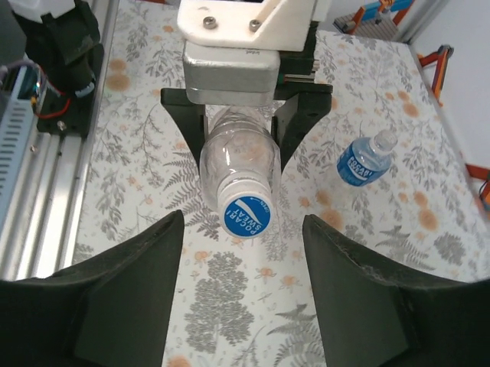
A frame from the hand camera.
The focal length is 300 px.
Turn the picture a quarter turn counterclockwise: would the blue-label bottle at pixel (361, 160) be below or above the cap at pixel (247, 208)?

above

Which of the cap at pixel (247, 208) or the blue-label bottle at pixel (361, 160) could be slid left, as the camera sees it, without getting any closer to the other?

the cap

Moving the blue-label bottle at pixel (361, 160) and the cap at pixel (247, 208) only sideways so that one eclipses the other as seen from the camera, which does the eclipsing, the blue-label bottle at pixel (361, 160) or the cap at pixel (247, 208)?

the cap

